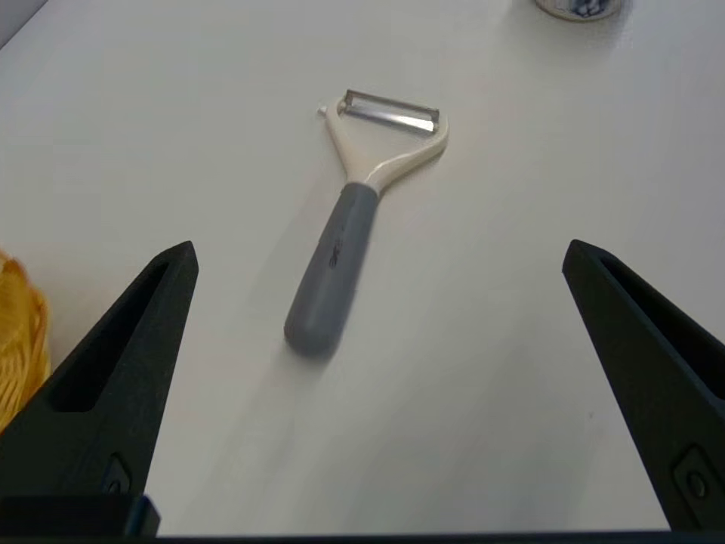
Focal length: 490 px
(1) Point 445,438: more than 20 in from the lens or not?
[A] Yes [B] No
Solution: [B]
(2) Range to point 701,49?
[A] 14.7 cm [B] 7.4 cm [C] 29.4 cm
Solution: [C]
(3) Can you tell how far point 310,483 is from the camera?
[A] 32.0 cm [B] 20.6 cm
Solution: [B]
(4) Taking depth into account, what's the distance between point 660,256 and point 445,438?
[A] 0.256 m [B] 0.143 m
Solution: [B]
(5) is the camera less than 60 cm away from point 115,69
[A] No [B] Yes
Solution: [B]
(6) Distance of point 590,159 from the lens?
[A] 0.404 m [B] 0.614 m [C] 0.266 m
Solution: [C]
